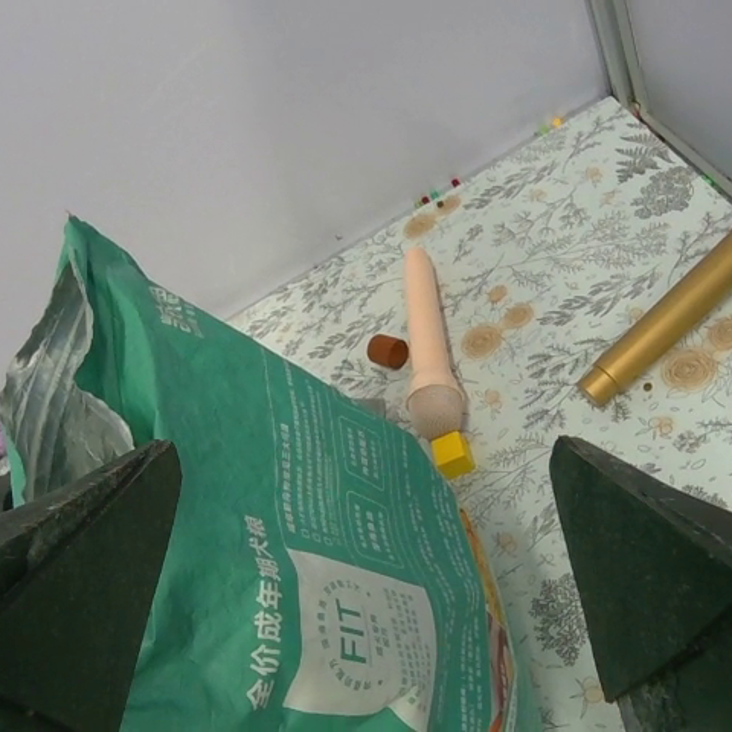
I want to know the distance between the gripper fingertips and the yellow cube @ [453, 453].
A: 39.4 centimeters B: 119.8 centimeters C: 68.7 centimeters D: 22.6 centimeters
A
whats the distance to the gold microphone @ [691, 298] from the gripper fingers
A: 29.5 centimeters B: 19.7 centimeters C: 13.2 centimeters D: 44.1 centimeters
D
